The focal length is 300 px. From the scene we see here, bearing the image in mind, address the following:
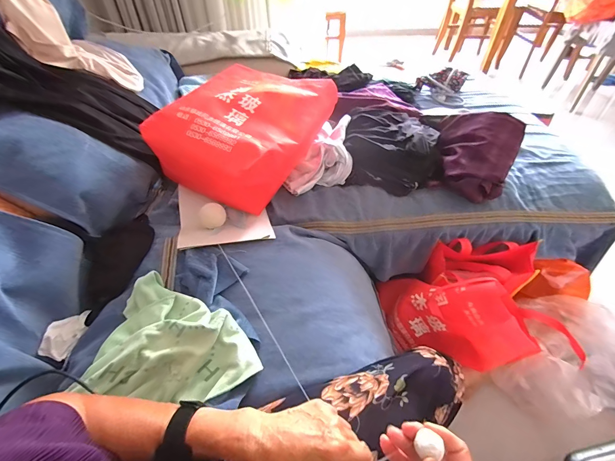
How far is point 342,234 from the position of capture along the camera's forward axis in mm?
720

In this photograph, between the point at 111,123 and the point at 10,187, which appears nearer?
the point at 10,187

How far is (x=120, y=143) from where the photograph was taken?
0.686 metres

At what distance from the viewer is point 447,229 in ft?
2.433

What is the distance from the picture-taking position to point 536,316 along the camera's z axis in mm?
835

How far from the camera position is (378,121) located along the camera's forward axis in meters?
0.842

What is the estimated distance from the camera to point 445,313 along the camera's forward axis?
26.86 inches

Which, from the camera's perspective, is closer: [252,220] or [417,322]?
[252,220]

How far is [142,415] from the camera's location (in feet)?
1.025

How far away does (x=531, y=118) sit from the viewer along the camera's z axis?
1.041 m

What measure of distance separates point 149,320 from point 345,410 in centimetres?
33.3

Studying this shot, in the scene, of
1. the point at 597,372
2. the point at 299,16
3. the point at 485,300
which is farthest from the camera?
the point at 299,16

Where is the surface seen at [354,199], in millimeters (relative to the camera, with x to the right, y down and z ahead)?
(116, -78, 757)

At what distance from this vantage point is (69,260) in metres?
0.536

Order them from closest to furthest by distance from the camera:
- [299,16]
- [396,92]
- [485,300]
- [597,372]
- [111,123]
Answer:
[485,300] < [111,123] < [597,372] < [396,92] < [299,16]

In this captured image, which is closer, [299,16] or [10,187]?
[10,187]

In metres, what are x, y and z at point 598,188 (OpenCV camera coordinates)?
(0.770, -0.112, 0.805)

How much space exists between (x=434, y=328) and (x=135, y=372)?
62.7 cm

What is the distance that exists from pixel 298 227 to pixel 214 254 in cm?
19.5

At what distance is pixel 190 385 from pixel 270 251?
270mm

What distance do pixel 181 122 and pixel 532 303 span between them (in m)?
1.023

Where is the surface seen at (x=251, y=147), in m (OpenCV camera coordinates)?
(-0.114, -0.169, 0.621)

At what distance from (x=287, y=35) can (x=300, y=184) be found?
3.541ft
